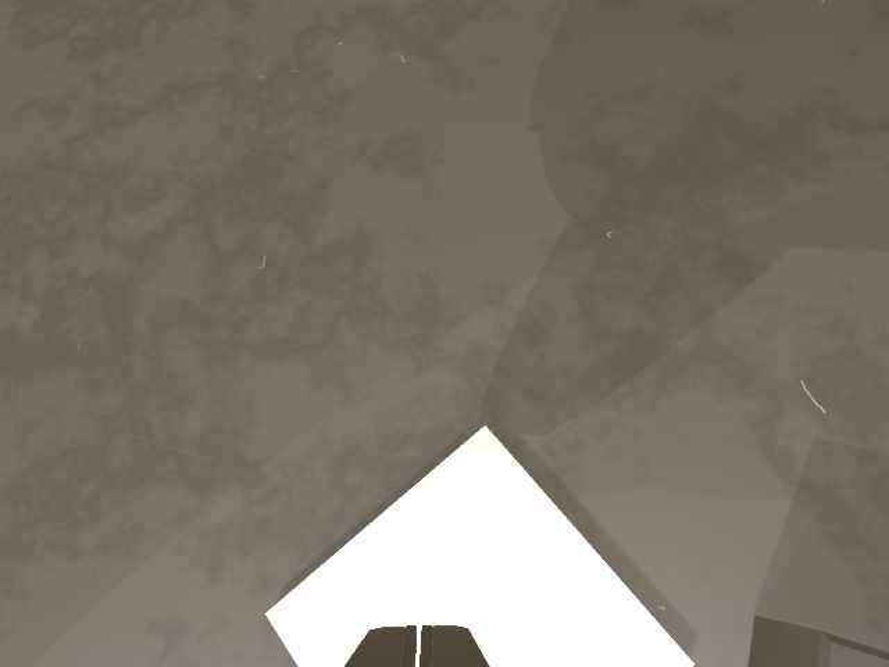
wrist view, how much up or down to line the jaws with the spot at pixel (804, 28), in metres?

Up: 0.156 meters

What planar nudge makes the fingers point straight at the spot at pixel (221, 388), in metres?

Left: 0.065 meters; up: 0.034 meters

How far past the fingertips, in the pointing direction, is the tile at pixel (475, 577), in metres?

0.034 meters

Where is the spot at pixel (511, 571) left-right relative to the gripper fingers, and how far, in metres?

Right: 0.023 meters

